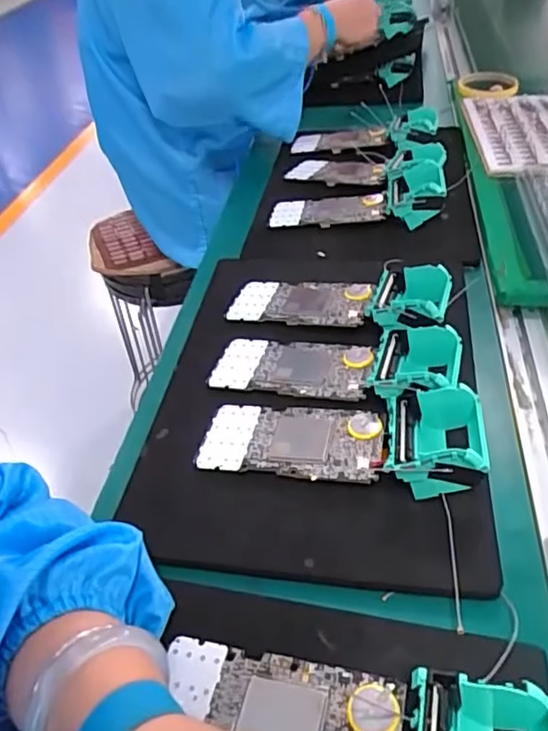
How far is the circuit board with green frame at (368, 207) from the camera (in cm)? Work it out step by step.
Opposite edges: (274, 204), (441, 206)
Real size: about 18.6 cm
Size in pixels = sqrt((441 - 274)^2 + (206 - 204)^2) = 167 px
Focal length: about 580 px
Distance = focal length * real size / size in pixels = 580 * 18.6 / 167 = 64.6 cm
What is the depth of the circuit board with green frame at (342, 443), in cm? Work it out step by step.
Opposite edges: (194, 463), (485, 439)
Real size: about 20.1 cm
Size in pixels = sqrt((485 - 194)^2 + (463 - 439)^2) = 292 px
Distance = focal length * real size / size in pixels = 580 * 20.1 / 292 = 39.9 cm
